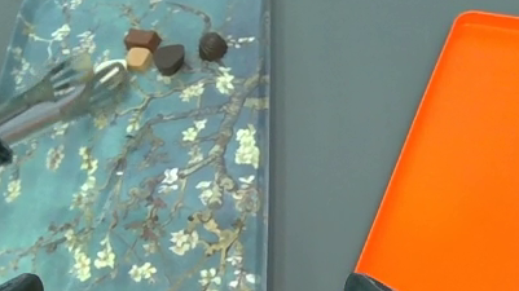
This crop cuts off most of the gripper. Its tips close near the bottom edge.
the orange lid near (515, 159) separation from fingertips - 14.1 in
